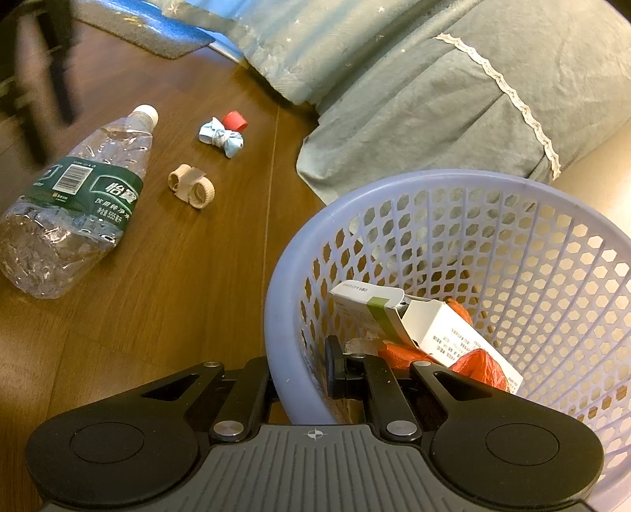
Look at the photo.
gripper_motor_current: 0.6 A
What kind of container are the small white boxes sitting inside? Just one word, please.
Basket
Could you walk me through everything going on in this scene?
A clear plastic bottle with a green label lies on a brown wood-look floor, near a few small bits in red, light blue and beige. Beside them is a pale purple perforated basket holding white cartons and some orange-red plastic, with grey fabric draped behind it. A black gripper reaches in from the bottom of the view.
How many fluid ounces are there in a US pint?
There are 16 US fluid ounces in a US pint.
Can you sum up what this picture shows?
A black gripper is positioned by a light purple basket on a wood-look floor, with an empty-looking plastic bottle and a few small scraps lying nearby.
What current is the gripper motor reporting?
0.6 A
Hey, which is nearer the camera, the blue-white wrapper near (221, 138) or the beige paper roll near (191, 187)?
The beige paper roll is in front.
